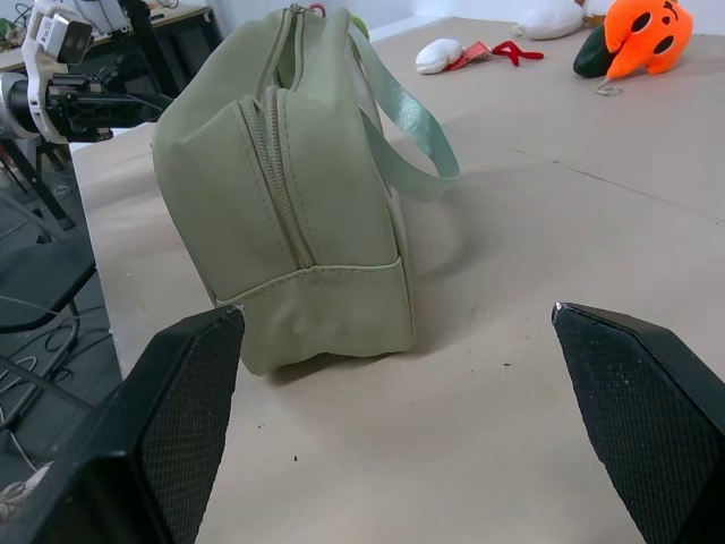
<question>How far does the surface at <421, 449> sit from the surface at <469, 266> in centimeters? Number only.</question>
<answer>13.7</answer>
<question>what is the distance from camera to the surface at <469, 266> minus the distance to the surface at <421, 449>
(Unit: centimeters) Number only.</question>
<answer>9.4</answer>
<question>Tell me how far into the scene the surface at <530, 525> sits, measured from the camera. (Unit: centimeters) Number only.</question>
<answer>17.4</answer>
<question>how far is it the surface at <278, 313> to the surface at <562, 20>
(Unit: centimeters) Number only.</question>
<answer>69.5</answer>
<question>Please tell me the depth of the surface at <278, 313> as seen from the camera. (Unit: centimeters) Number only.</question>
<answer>22.7</answer>
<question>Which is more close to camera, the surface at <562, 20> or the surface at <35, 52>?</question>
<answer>surface at <35, 52></answer>
